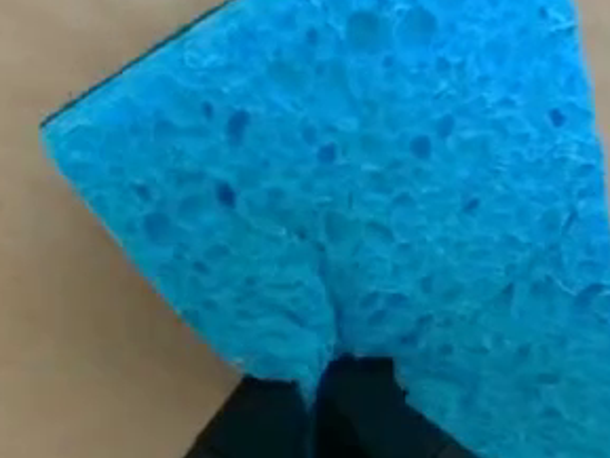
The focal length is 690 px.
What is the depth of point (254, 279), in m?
0.092
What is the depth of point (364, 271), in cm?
9.5
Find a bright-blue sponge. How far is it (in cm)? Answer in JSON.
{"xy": [334, 163], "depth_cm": 8.9}
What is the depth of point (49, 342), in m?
0.109
